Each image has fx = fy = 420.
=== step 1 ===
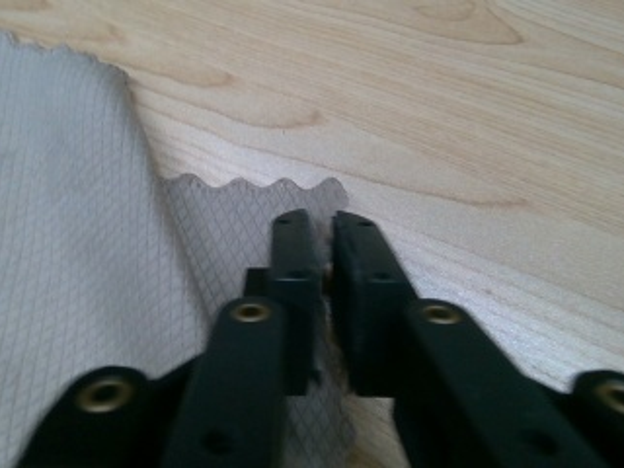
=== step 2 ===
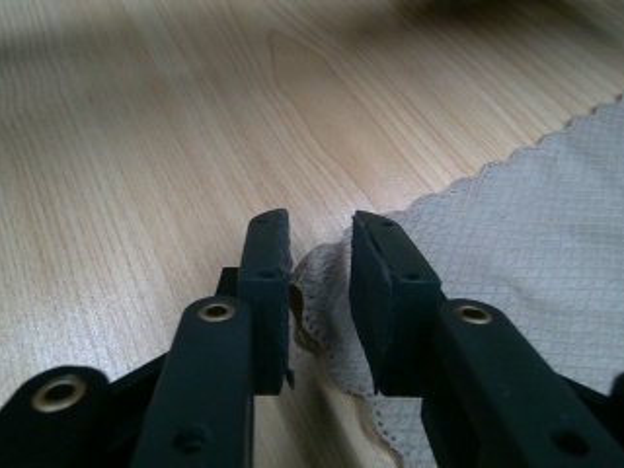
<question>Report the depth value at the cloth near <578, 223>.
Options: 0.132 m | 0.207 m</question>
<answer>0.132 m</answer>
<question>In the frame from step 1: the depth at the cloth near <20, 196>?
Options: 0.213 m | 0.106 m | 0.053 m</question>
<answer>0.106 m</answer>
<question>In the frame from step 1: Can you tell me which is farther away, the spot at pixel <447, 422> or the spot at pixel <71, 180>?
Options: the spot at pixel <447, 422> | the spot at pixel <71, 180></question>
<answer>the spot at pixel <71, 180></answer>
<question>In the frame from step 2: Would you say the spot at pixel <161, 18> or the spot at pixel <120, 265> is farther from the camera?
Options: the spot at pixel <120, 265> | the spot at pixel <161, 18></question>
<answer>the spot at pixel <161, 18></answer>
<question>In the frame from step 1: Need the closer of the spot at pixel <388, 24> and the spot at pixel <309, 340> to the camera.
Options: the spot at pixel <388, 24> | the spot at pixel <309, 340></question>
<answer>the spot at pixel <309, 340></answer>
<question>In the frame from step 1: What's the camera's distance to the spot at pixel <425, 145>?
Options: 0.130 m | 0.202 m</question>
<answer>0.130 m</answer>
